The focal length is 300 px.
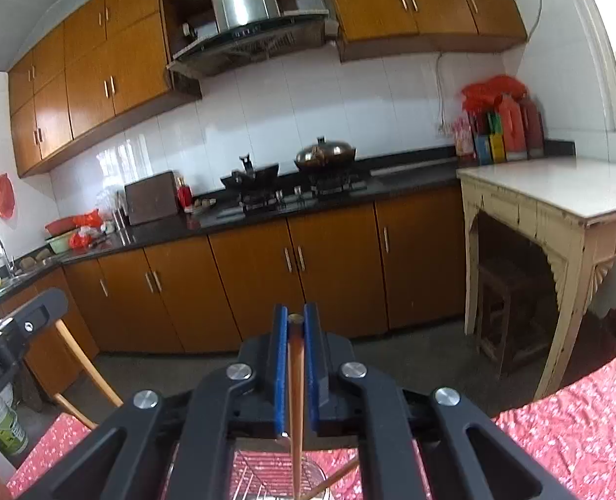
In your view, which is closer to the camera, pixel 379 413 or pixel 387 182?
pixel 379 413

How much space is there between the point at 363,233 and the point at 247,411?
125.0 cm

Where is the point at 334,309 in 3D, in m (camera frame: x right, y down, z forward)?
(0.126, 0.286, 1.431)

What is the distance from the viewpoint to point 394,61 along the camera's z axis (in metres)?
1.510

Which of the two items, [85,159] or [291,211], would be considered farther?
[85,159]

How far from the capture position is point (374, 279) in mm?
1363

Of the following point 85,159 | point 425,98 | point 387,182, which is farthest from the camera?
point 85,159

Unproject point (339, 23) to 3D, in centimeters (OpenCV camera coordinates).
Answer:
(16.7, -110.1, 116.5)

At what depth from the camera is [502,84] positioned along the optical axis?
130.9 cm

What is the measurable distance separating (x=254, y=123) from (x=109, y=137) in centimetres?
111.4

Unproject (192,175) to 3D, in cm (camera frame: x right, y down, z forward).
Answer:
(-74.2, -47.7, 180.5)

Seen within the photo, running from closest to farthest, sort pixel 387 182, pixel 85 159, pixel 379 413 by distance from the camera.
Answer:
1. pixel 379 413
2. pixel 387 182
3. pixel 85 159

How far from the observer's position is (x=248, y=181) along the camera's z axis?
140.7 centimetres

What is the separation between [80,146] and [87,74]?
0.545 meters

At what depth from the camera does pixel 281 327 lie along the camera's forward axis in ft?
0.347

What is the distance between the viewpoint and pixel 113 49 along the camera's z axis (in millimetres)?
1194

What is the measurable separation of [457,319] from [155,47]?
86.53 inches

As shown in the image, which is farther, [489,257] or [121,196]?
[121,196]

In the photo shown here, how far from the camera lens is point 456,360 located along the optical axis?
1191mm

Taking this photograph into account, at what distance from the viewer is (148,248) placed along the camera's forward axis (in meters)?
1.372

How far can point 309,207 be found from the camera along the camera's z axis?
1262mm

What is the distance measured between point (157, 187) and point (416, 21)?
1.825 meters

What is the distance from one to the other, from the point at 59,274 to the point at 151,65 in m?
1.403
